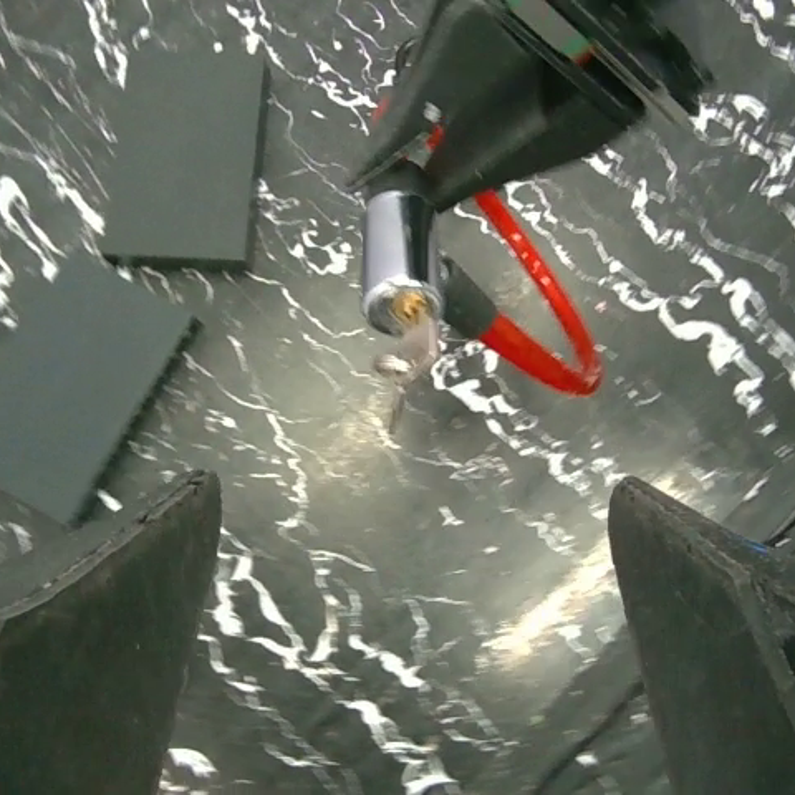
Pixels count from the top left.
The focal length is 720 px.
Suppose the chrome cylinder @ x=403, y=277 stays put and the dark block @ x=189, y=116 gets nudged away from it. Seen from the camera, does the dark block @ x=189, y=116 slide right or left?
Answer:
left
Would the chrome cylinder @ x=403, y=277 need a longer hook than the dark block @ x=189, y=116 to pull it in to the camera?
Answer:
no
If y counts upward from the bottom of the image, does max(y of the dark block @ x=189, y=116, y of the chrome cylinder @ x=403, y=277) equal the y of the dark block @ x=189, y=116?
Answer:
yes
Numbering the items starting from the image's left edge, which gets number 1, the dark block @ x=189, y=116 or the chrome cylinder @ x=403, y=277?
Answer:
the dark block
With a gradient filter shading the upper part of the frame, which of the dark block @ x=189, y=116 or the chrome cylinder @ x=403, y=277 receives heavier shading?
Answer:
the dark block
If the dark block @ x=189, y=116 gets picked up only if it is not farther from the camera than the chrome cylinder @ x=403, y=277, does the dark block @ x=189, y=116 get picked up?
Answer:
no
